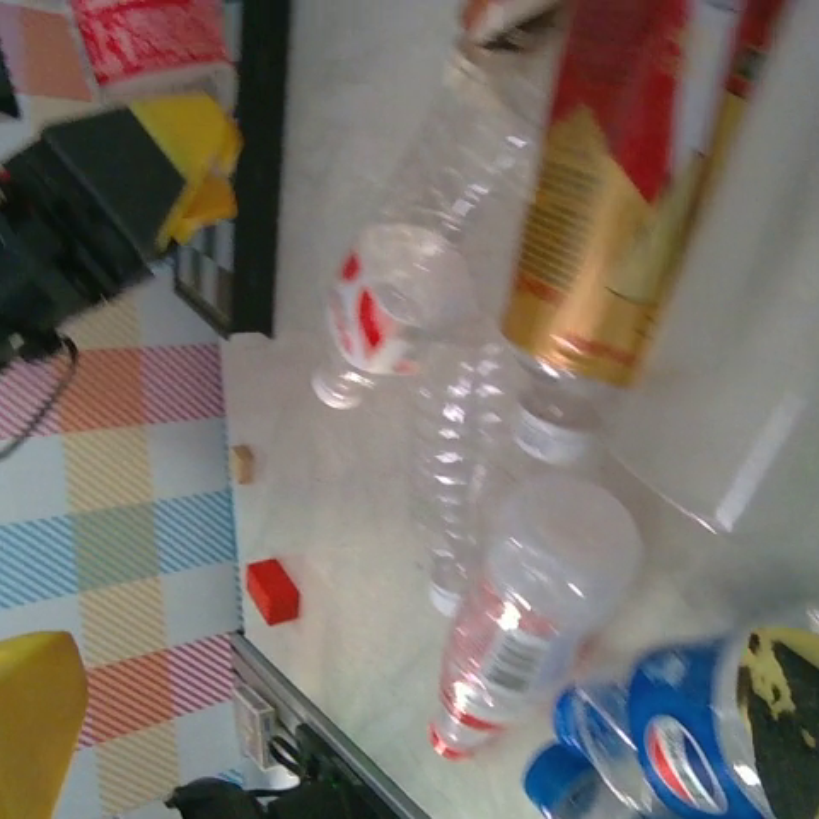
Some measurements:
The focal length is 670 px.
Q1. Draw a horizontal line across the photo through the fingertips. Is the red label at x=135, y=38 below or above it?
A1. above

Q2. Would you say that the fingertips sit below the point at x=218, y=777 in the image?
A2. no

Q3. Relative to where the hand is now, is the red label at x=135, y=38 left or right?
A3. left

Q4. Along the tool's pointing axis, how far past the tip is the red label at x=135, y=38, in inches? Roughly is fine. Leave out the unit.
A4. 9

